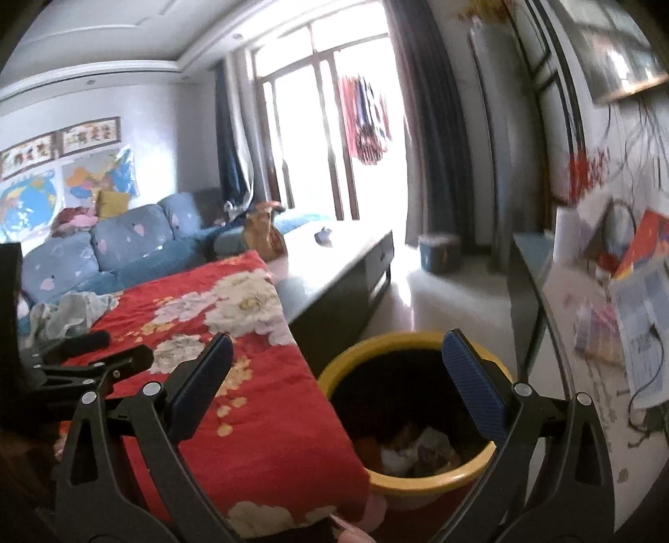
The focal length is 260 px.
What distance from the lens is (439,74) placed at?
144.2cm

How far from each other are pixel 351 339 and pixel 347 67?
2.831 m

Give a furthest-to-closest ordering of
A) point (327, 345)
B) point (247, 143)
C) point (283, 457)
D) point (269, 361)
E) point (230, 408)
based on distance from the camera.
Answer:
point (247, 143)
point (327, 345)
point (269, 361)
point (230, 408)
point (283, 457)

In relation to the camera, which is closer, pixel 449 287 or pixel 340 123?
pixel 449 287

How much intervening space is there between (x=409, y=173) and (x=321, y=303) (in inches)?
59.25

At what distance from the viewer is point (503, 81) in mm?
1061

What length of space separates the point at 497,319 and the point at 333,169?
205.3cm

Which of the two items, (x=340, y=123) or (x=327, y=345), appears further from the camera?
(x=340, y=123)

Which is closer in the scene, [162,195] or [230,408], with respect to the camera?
[230,408]

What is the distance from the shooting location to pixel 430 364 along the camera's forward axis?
381mm

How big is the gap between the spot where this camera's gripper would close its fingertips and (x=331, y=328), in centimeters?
81.8

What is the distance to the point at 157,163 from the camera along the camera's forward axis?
8.242 ft

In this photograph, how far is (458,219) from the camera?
6.025 ft

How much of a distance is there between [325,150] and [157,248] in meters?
2.026

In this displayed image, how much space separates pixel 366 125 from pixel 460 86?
4.227 feet

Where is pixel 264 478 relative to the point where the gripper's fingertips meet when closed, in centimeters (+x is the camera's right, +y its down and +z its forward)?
(-5.7, 13.3, 1.9)

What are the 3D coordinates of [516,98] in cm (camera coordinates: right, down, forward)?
(118.1, -109.0, 108.5)

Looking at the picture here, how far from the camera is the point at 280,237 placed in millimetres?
1264

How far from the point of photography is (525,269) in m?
0.757

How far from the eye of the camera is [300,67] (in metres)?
2.187

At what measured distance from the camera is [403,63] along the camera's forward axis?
1526 mm

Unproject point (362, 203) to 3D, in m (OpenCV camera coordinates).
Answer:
(0.301, -0.678, 2.716)

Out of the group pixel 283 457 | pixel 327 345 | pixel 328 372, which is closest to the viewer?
pixel 283 457

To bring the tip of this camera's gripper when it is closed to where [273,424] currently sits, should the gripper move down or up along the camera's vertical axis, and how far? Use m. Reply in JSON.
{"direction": "down", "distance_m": 0.113}

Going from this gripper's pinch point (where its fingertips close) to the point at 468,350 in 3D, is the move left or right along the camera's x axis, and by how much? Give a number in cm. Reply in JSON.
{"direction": "right", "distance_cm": 5.3}

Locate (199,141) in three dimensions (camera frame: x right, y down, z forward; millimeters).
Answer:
(-1914, -1768, 2982)

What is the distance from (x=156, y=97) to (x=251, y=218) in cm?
303.0
